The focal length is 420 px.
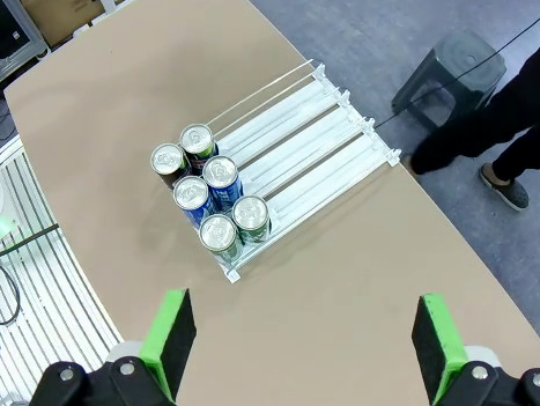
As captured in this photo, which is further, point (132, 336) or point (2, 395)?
point (2, 395)

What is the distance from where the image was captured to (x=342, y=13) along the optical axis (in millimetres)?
1925

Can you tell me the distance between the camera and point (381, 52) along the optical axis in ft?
6.12

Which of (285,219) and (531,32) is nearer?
(285,219)

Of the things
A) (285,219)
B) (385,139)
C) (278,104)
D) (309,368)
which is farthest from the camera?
(385,139)

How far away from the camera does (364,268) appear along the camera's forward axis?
701 mm

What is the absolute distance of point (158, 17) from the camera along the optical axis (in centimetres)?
86.8

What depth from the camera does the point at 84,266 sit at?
0.71 metres

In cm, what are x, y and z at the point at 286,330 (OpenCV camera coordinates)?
(2.5, 21.3, 67.6)

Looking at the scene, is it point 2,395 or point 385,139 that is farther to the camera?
point 385,139

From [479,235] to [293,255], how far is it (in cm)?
126.6

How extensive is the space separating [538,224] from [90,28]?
6.287 ft

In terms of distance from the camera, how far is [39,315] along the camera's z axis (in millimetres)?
813

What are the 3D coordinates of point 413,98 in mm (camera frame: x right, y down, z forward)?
(625, -454, 1708)

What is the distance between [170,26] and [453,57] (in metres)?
1.06

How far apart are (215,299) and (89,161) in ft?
1.21

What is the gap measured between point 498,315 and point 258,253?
458 millimetres

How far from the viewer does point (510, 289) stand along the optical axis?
1.57m

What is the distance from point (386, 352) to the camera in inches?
25.97

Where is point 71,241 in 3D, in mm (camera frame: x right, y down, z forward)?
(-376, 74, 726)

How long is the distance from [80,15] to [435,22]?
1849mm

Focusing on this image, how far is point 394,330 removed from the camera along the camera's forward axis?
67.0 centimetres

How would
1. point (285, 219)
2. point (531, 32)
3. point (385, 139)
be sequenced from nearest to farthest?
point (285, 219) < point (385, 139) < point (531, 32)
